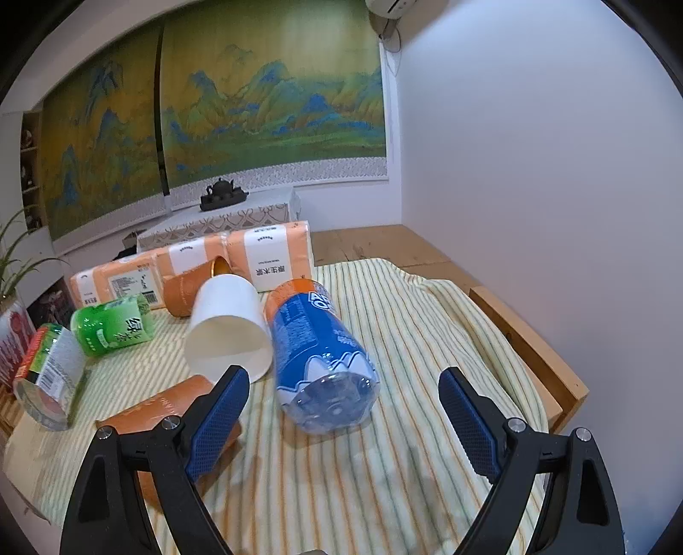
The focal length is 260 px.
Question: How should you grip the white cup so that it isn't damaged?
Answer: Close your fingers gently around its sides, since squeezing too hard could crush it.

Question: What is the depth value of the spot at pixel (439, 167) (centimetres)? Answer in JSON.
Answer: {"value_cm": 113.8}

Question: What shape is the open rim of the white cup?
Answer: Round

Question: Is the spot at pixel (315, 372) or the spot at pixel (498, 360) the nearer one? Answer in JSON.
Answer: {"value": "spot at pixel (315, 372)"}

Question: Along the viewing direction, how far away is the spot at pixel (376, 140) (centimetres)? Answer in JSON.
Answer: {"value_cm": 149.4}

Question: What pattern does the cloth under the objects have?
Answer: The cloth has thin coloured stripes on a pale background.

Question: The white paper cup at (229, 327) vs the blue bottle at (318, 354): how much deeper into the scene is the first (centimetres)? Answer in JSON.
Answer: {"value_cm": 3.5}

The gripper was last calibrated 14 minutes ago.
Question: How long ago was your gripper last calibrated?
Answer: 14 minutes ago

